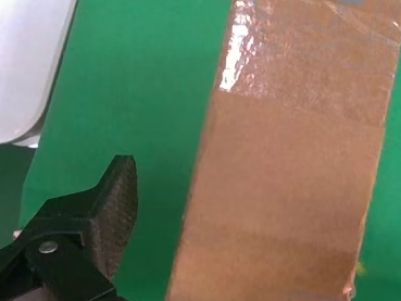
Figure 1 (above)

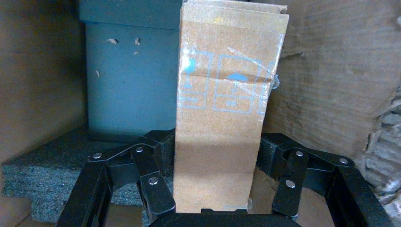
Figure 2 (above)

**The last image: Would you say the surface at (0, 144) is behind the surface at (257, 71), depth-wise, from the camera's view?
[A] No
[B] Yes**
B

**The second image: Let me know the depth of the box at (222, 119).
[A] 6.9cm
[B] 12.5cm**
B

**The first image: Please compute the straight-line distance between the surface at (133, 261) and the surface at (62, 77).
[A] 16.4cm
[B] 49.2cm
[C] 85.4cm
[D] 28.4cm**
A

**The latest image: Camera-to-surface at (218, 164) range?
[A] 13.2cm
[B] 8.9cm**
A

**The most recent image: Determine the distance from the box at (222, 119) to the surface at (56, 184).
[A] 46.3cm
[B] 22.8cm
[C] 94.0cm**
B

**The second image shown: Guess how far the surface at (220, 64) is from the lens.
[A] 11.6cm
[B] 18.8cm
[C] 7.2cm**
A

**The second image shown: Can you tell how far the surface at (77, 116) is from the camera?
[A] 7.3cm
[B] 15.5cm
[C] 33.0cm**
C

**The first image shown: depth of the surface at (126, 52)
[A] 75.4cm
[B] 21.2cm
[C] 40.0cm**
C

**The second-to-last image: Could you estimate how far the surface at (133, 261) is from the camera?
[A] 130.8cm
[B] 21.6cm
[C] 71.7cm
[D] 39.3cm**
D

